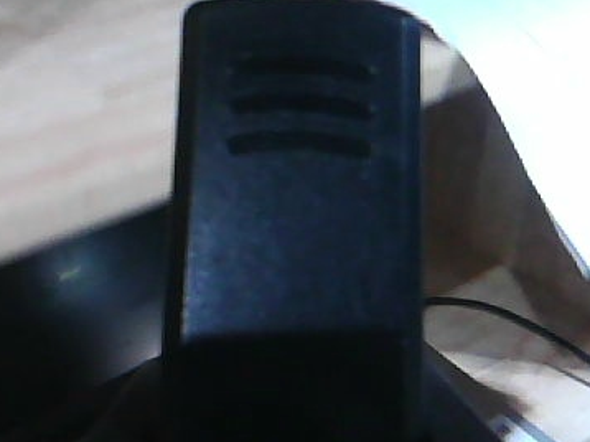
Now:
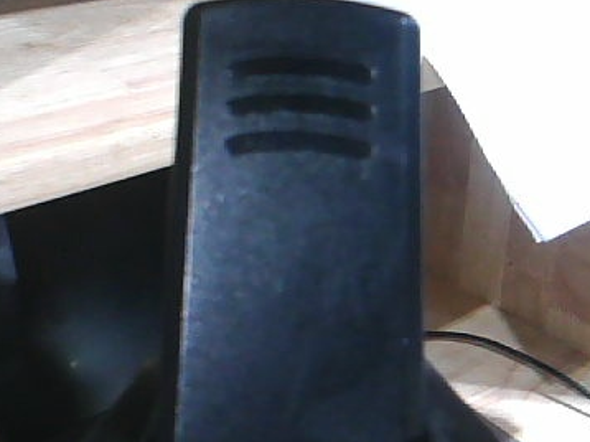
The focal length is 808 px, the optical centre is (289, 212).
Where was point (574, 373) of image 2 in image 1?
[589, 344]
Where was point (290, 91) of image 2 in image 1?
moved
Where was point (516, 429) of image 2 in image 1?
[526, 407]
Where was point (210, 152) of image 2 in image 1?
moved
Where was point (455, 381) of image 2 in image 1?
[464, 353]
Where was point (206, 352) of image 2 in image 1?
moved
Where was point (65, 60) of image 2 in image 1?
[33, 49]
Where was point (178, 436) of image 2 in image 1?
moved
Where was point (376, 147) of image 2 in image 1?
moved
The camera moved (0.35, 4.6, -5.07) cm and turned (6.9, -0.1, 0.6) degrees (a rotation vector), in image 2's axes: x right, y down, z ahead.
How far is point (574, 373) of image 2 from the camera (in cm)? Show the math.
In image 1: (589, 344)
Lens distortion: small
Without the rotation = (589, 344) rotated by (-6.9, 0.1, -0.6) degrees = (601, 443)
Disparity in y = 443 − 373 = 70 px
Pixels from centre = 443 − 212 = 231 px
Depth = (focal length × move down − pixels from centre × move ahead) / disparity = (808 × 4.6 − 231 × (-5.07)) / 70 = (3716.8 − (-1171.17)) / 70 = 4887.97 / 70 = 69.8 cm
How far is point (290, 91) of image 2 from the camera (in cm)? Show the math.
In image 1: it moved, so can't triangulate
Depth by eye ≈ 9.8 cm
